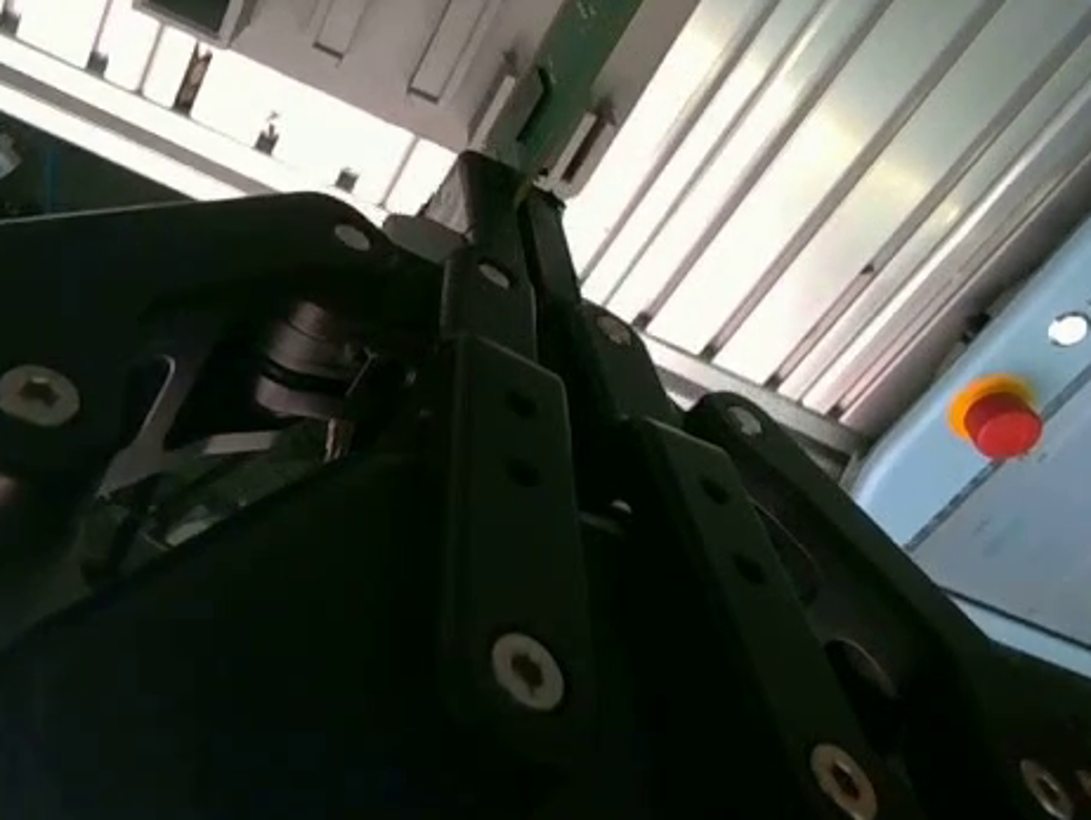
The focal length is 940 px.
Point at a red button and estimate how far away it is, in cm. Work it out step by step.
Pixel: (1002, 426)
Endpoints: (984, 397), (1023, 456)
Size in the image = √((1023 - 984)² + (456 - 397)²) = 71 px
Real size ≈ 3.1 cm
Distance = focal length × real size / size in the image = 940 × 3.1 / 71 = 41.0 cm
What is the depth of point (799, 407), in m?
0.48
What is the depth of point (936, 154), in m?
0.41
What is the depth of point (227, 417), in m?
0.11
